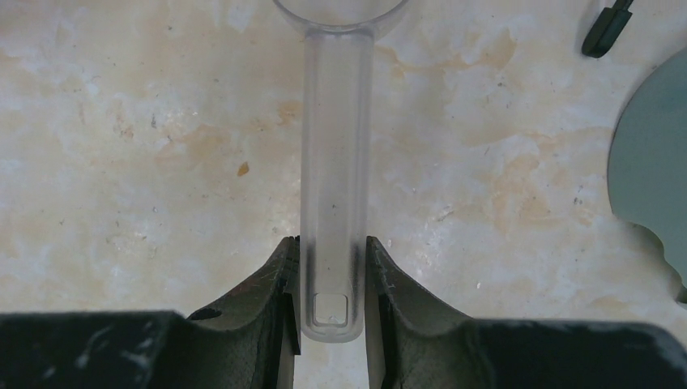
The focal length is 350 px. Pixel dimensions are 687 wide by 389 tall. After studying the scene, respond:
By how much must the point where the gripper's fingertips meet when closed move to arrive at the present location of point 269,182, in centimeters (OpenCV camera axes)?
(-3.6, -2.8, 3.7)

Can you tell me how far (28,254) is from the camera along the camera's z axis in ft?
0.630

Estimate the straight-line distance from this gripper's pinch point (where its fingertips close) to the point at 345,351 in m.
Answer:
0.079

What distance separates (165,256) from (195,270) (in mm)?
18

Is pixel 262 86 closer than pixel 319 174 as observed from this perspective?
No

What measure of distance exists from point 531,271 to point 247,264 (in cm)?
15.4

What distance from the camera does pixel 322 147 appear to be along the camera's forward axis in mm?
121

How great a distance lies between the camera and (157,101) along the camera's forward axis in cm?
18.4

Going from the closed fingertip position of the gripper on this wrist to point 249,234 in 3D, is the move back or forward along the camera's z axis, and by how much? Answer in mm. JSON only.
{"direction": "forward", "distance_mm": 40}

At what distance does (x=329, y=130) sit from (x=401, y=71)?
8.1 centimetres

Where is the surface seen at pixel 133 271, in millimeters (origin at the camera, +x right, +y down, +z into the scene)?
(-116, 41, 192)

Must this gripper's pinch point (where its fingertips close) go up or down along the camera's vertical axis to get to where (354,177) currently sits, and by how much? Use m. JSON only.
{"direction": "up", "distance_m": 0.027}

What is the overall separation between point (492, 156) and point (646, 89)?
0.270ft

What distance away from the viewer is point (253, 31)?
18.0 cm

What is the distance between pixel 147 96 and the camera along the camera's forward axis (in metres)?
0.184

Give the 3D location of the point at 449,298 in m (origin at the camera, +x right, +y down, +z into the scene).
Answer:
(0.057, 0.055, 0.190)

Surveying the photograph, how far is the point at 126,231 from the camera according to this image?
190 mm

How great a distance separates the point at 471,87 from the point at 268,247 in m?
0.136

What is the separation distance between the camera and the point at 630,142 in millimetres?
173

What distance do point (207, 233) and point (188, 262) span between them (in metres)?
0.020

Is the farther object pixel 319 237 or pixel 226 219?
pixel 226 219

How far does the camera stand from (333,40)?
0.120 m

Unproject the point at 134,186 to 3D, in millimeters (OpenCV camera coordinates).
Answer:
(-113, -5, 188)

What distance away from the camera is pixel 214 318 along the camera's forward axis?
2.70 inches

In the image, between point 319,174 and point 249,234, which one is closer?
point 319,174
